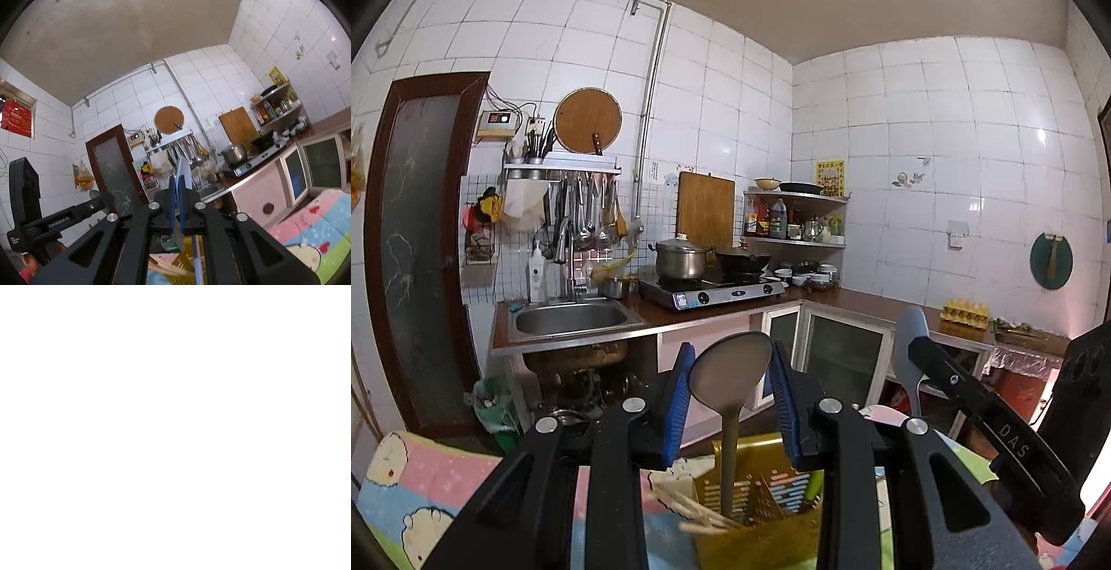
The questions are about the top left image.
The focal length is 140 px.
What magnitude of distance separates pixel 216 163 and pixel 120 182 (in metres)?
1.21

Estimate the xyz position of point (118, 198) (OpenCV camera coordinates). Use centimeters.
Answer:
(-74.3, 71.3, 154.8)

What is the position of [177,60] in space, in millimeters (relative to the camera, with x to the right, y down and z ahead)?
(35, -1342, 1877)

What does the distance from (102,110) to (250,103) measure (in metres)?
2.17

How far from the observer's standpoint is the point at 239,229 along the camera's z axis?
0.06 meters

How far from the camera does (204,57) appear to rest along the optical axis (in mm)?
1884

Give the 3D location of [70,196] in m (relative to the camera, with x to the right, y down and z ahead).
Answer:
(-1.301, 0.647, 1.208)

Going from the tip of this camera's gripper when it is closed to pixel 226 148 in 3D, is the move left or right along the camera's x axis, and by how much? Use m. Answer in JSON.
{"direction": "right", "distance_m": 0.487}

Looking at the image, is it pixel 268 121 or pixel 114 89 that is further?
pixel 114 89

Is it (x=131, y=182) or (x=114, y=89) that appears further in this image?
(x=114, y=89)

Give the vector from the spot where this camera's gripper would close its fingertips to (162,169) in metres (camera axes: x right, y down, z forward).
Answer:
(-0.143, 0.243, 1.305)

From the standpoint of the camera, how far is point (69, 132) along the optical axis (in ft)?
5.32

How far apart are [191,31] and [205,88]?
94.6cm

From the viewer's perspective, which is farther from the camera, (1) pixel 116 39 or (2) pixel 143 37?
(2) pixel 143 37

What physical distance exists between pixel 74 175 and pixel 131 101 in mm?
1327

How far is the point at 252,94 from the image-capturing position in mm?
1725

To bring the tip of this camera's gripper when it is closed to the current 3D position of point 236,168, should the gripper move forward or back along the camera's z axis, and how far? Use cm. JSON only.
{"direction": "forward", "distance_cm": 93.6}

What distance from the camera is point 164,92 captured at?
1.76 meters

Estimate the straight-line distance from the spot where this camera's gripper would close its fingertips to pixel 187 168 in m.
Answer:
0.02

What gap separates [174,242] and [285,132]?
6.334ft

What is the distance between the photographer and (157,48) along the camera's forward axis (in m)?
1.62

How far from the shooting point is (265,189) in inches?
38.79

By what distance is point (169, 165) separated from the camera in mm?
1489

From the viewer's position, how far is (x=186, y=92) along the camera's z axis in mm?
1748

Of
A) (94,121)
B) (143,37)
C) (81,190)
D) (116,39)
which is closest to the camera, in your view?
(116,39)

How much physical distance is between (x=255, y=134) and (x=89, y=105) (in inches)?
98.29

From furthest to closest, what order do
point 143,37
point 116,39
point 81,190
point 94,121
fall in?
point 94,121 → point 81,190 → point 143,37 → point 116,39
